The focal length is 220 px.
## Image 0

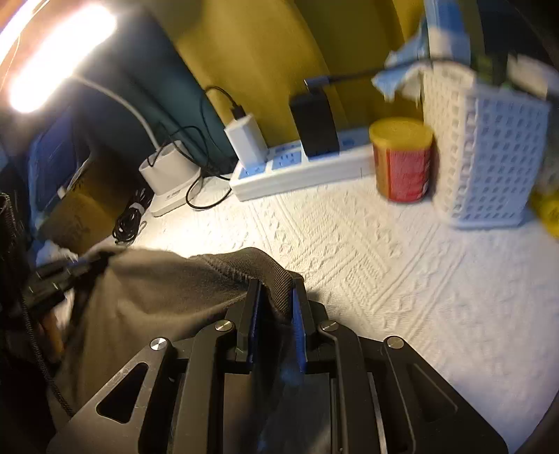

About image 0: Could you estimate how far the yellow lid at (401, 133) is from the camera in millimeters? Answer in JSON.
{"estimate_mm": 132}
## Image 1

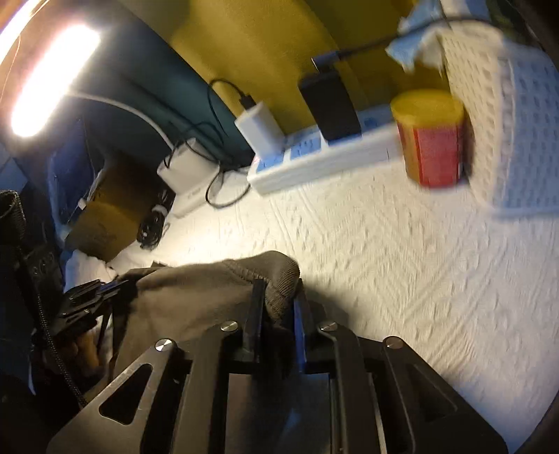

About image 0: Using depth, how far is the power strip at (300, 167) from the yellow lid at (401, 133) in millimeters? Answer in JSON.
{"estimate_mm": 98}
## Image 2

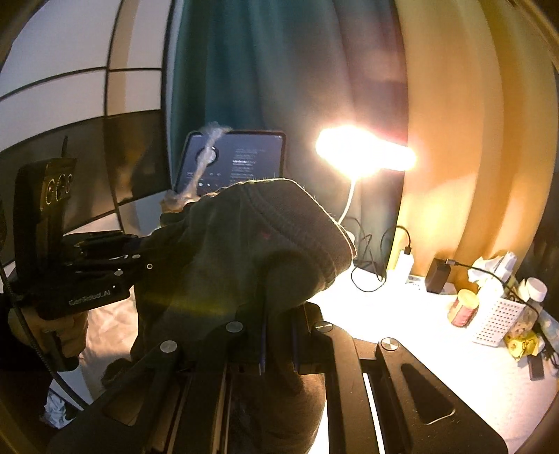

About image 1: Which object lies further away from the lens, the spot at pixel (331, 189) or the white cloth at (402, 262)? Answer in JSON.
{"estimate": "spot at pixel (331, 189)"}
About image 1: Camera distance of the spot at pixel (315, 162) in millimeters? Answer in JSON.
{"estimate_mm": 176}
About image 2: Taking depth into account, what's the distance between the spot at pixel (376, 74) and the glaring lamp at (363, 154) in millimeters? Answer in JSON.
{"estimate_mm": 160}
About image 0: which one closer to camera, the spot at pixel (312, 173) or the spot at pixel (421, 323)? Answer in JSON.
{"estimate": "spot at pixel (421, 323)"}
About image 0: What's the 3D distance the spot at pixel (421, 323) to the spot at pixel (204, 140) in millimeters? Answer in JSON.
{"estimate_mm": 330}
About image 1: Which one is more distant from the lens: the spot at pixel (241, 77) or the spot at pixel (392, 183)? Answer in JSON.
{"estimate": "spot at pixel (241, 77)"}
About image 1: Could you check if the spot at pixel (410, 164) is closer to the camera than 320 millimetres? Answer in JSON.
{"estimate": true}
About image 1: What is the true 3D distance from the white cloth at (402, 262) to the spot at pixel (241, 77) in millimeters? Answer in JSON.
{"estimate_mm": 210}
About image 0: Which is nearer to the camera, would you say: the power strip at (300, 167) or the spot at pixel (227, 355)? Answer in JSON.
{"estimate": "spot at pixel (227, 355)"}
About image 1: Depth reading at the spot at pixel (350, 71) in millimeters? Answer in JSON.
{"estimate_mm": 139}
